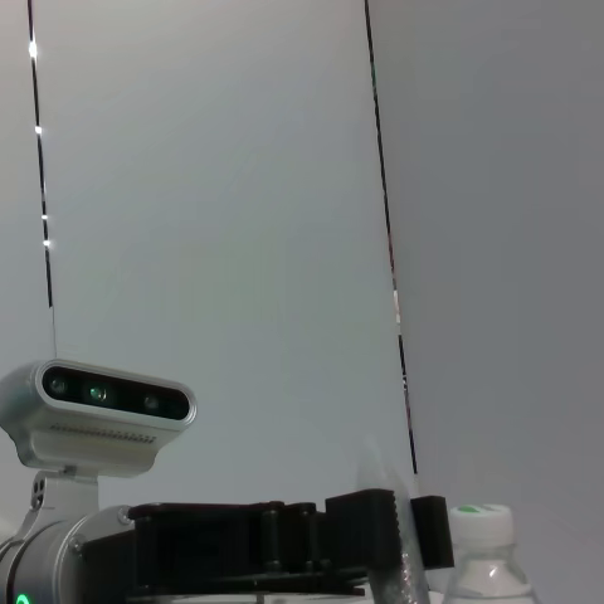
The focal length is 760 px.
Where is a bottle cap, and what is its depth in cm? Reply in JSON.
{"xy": [477, 525], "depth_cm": 39.7}
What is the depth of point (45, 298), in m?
0.791
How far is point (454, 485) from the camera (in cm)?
82.1
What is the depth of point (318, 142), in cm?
89.4
